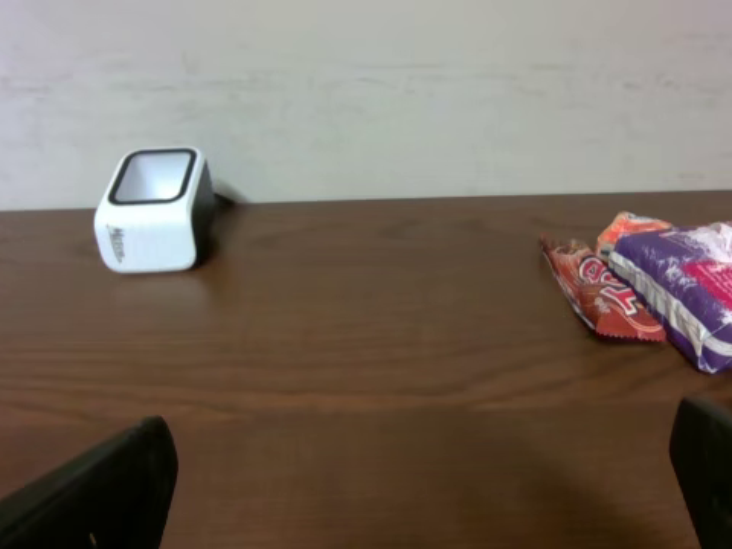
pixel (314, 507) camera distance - 26.9cm
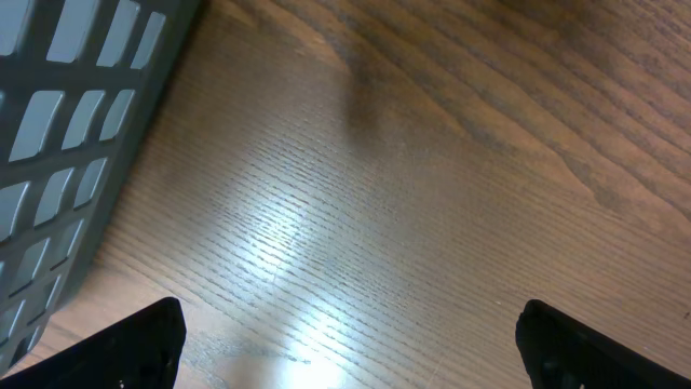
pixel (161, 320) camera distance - 8.8cm
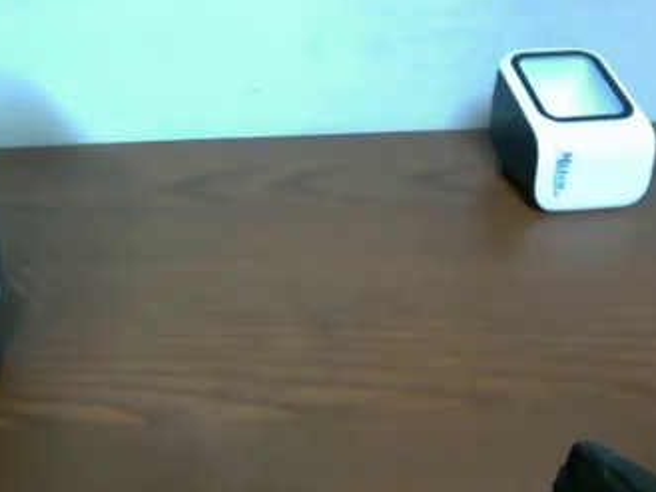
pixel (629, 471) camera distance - 8.7cm
